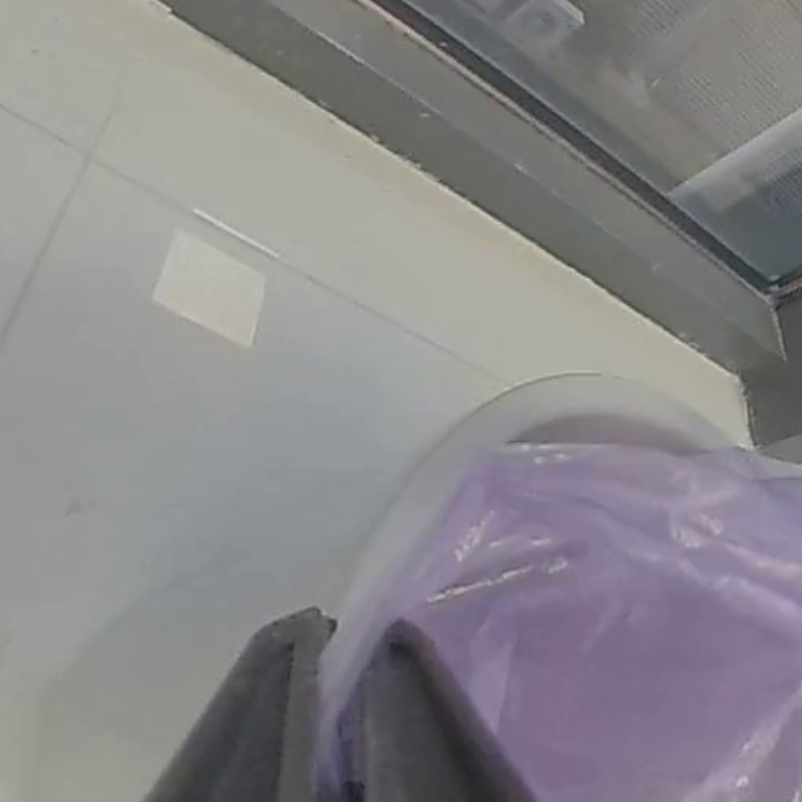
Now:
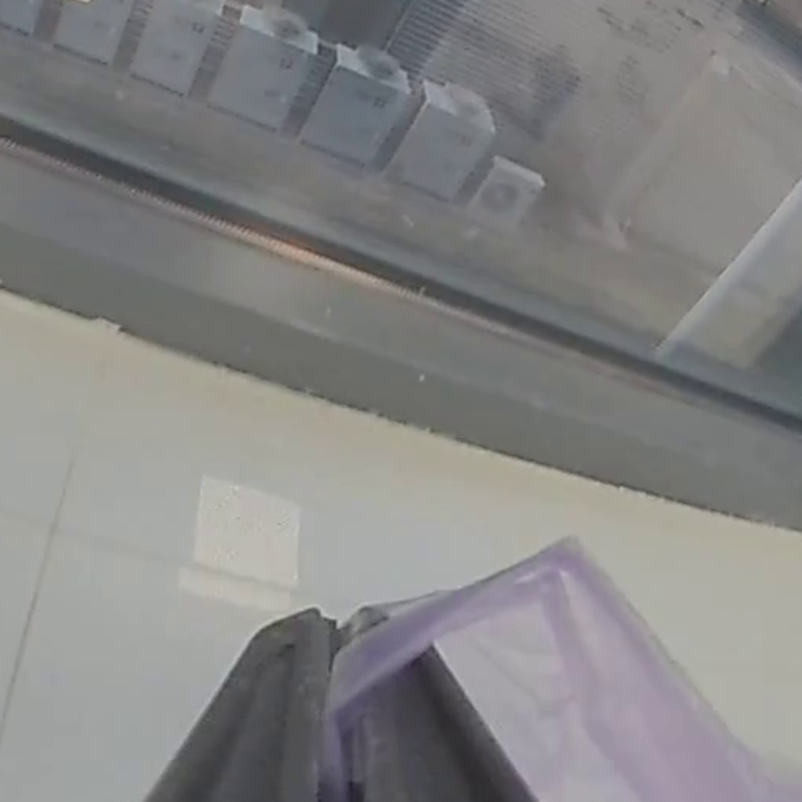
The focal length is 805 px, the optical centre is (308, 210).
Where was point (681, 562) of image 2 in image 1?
[605, 349]
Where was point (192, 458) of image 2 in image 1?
[213, 132]
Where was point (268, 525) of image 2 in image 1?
[265, 202]
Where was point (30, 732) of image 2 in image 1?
[38, 313]
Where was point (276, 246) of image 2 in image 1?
out of view
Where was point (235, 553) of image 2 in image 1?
[233, 217]
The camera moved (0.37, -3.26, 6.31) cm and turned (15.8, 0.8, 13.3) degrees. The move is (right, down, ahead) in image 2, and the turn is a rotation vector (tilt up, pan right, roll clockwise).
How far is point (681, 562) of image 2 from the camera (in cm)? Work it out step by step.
Match in image 1: (605, 349)
Lens distortion: too large to triangulate
Depth: about 52.2 cm
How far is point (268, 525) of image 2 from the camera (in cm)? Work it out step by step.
Match in image 1: (265, 202)
Lens distortion: too large to triangulate
Depth: about 41.5 cm
